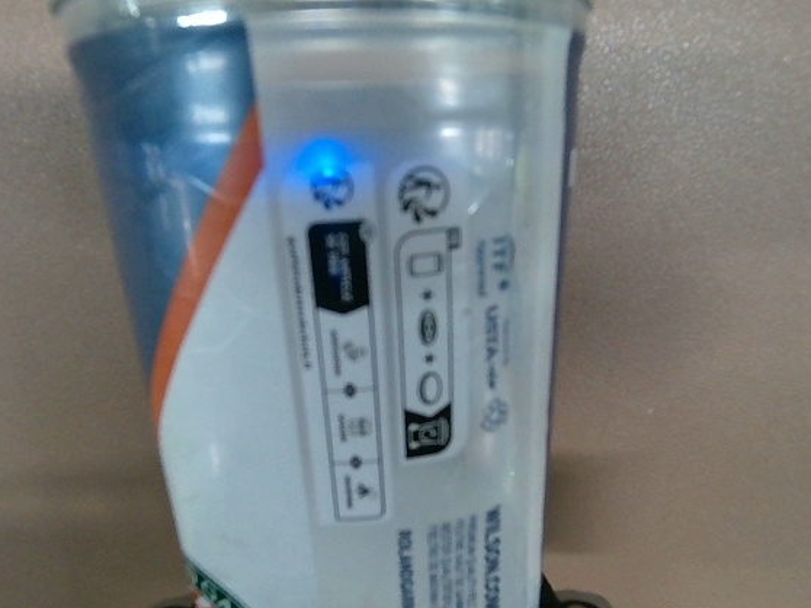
1. how much do we shift the wrist sideways to center the fingers on the can at pixel [394, 332]
6 mm right
2. In the tool frame, what's the up-or-down component of the offset to the can at pixel [394, 332] from the tool axis?
72 mm up
3. The can at pixel [394, 332] — depth?
72 mm
